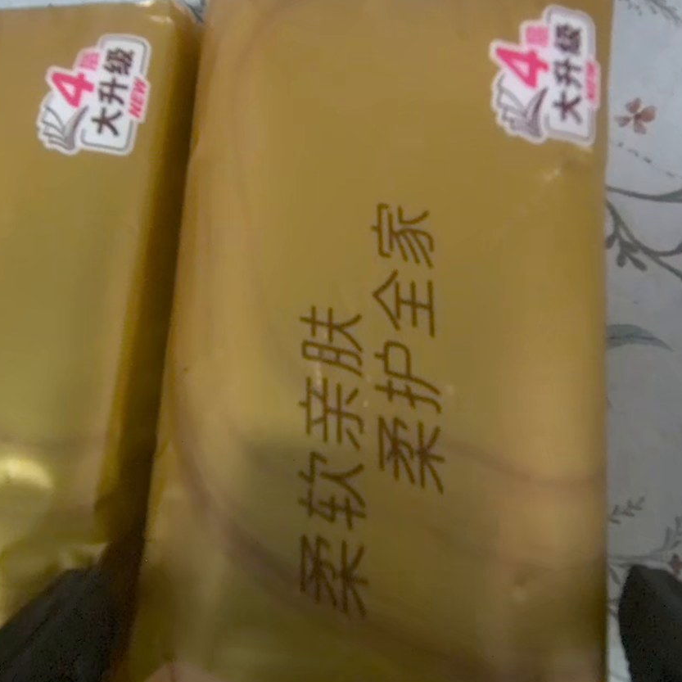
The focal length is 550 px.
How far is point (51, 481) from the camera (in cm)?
9.8
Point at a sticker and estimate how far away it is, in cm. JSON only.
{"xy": [548, 70], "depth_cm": 9.7}
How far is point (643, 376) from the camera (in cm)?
15.5
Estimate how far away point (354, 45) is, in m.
0.102
